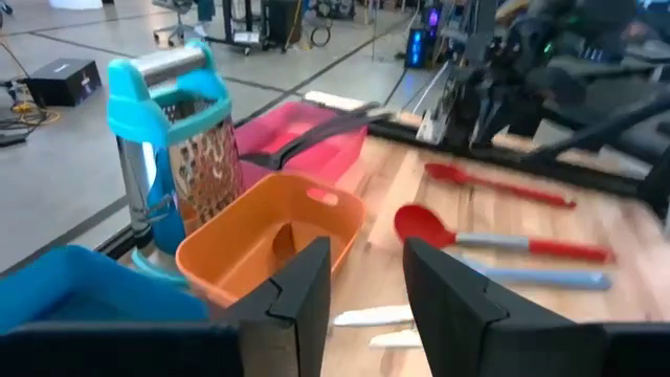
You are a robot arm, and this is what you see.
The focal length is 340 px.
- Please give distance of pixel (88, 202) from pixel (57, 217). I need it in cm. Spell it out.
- fifteen centimetres
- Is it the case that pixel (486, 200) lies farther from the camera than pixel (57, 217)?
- no
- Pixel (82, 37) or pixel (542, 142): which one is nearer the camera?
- pixel (542, 142)
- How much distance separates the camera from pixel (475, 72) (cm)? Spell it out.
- fifty centimetres
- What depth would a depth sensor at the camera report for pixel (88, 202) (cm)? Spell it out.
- one hundred seventy-seven centimetres
